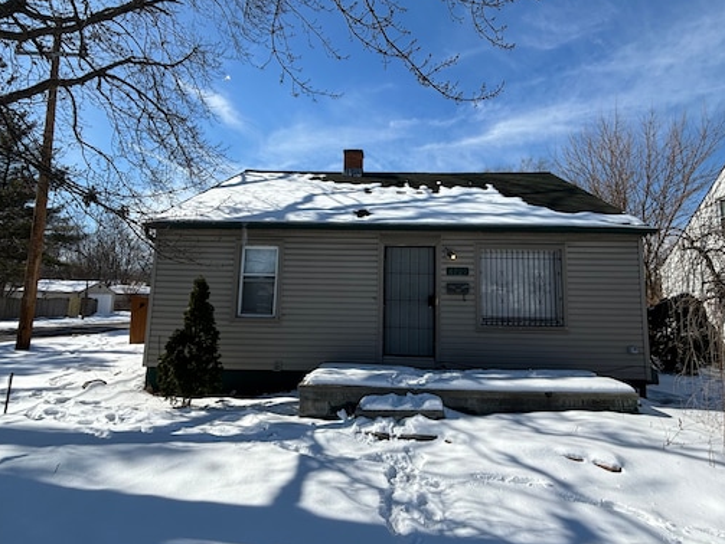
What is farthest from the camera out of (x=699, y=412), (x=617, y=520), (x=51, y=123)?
(x=51, y=123)

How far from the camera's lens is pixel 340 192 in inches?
375

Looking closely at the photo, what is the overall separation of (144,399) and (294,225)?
3573 millimetres

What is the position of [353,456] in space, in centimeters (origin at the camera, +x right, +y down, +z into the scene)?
(-7, 165, 408)

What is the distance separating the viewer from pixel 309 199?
29.6 ft

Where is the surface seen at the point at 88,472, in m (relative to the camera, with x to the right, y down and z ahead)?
(-1.96, 1.44, 3.38)

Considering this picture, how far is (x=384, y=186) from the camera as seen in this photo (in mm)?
9886

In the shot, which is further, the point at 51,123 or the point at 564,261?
the point at 51,123

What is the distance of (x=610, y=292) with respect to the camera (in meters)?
7.36

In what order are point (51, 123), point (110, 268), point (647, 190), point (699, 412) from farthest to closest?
1. point (110, 268)
2. point (647, 190)
3. point (51, 123)
4. point (699, 412)

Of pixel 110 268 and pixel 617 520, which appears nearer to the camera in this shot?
pixel 617 520

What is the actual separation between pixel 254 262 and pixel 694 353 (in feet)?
21.4

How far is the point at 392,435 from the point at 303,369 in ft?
10.8

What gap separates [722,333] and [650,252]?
48.5ft

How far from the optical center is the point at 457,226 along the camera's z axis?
24.6ft

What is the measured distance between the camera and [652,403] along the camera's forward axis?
660 centimetres

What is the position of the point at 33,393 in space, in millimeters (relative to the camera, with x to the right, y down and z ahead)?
(-4982, 1843, 7149)

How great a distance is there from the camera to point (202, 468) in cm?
355

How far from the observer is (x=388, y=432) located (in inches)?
187

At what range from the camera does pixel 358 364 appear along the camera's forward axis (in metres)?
7.41

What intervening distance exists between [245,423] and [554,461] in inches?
130

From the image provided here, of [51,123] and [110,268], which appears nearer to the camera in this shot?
[51,123]

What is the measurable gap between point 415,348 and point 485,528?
16.2 feet
